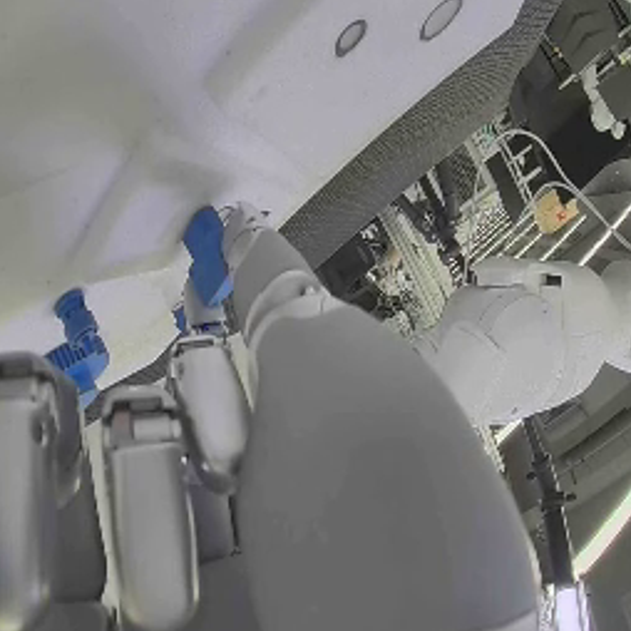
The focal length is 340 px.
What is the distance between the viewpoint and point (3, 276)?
0.074 m

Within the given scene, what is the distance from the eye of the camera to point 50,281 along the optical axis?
0.097 metres

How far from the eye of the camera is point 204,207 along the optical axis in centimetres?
13.8

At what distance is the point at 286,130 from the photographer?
5.27 inches

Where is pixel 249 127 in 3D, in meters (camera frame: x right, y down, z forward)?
(-0.023, -0.055, 0.114)

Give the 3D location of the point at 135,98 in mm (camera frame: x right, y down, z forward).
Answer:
(-42, -43, 68)

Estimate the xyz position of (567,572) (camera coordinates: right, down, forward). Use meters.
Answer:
(0.501, 0.385, 0.474)

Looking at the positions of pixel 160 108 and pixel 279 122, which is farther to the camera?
pixel 279 122

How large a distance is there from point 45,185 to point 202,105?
0.152ft

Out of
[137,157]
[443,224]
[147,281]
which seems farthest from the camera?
[443,224]

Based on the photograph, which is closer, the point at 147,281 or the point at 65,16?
the point at 65,16

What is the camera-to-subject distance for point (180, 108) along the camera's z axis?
0.270 ft

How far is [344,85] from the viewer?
5.10 inches

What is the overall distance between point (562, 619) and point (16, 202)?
805 mm

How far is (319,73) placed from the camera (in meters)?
0.111

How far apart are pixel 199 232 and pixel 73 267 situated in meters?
0.052

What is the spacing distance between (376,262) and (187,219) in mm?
1906

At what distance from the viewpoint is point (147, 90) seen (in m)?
0.069

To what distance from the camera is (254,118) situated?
0.110m

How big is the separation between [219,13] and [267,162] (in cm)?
8.3

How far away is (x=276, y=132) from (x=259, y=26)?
0.055 m

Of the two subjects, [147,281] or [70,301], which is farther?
[147,281]

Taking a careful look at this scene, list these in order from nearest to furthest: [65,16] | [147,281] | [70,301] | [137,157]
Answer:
[65,16] → [137,157] → [70,301] → [147,281]
